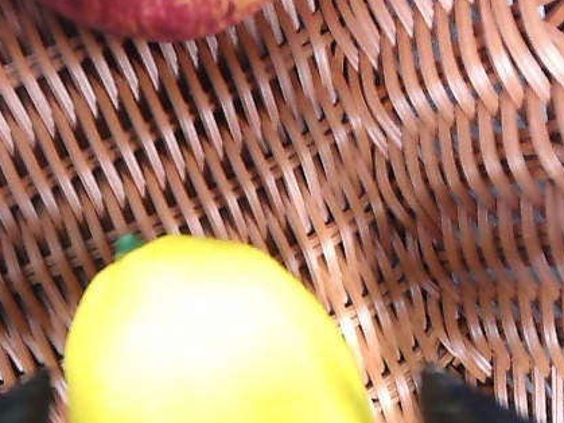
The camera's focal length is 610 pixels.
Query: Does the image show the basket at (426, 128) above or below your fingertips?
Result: above
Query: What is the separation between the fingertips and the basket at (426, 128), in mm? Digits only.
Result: 73
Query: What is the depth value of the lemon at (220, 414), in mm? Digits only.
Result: 93
